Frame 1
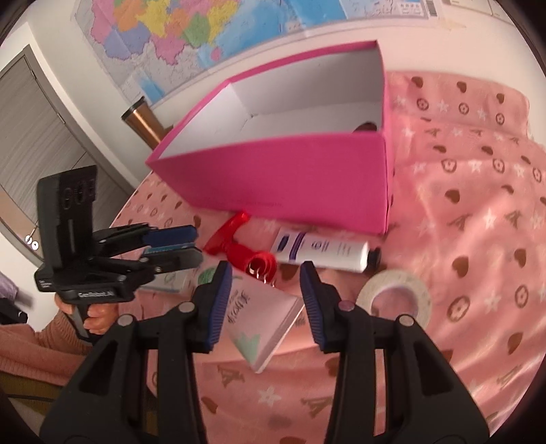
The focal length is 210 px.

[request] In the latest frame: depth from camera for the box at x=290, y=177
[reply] ~0.154 metres.
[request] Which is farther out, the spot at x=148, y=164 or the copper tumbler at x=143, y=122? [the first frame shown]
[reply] The copper tumbler at x=143, y=122.
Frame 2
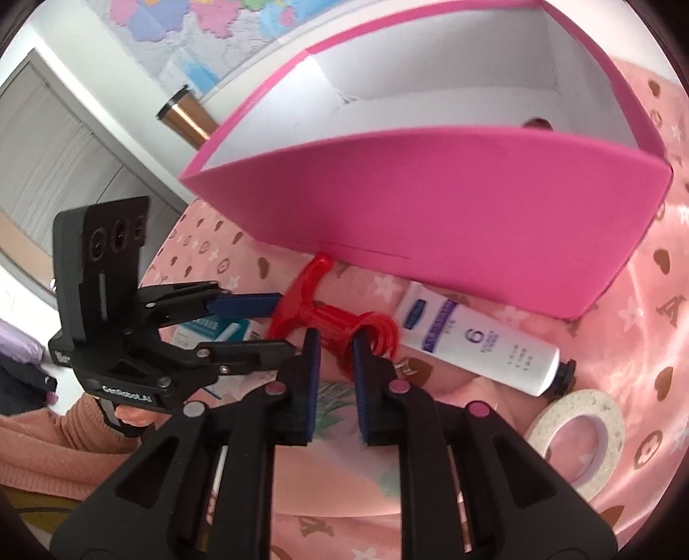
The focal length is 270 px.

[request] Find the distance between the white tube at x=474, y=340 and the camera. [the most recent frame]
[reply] ~0.106 metres.
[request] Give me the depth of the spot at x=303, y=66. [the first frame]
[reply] ~0.274 metres.
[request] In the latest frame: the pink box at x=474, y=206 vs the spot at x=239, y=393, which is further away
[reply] The spot at x=239, y=393.
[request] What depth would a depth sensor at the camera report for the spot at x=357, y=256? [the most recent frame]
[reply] ~0.167 metres.
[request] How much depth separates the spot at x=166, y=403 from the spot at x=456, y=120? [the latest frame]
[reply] ~0.108 metres.
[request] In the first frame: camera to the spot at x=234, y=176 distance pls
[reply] ~0.187 metres.
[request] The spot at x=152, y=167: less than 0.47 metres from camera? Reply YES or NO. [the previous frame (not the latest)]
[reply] YES.
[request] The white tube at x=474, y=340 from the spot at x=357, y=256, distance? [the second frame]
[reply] ~0.088 metres.
